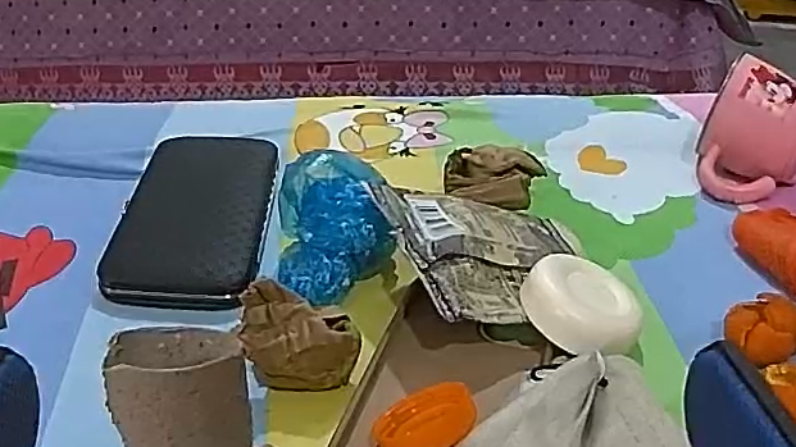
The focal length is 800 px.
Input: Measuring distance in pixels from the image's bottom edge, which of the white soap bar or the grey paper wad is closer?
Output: The grey paper wad
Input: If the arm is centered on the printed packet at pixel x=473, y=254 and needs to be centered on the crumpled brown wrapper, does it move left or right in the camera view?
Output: Left
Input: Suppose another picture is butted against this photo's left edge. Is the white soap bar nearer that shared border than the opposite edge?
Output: No
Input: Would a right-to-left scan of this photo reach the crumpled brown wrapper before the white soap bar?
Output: No
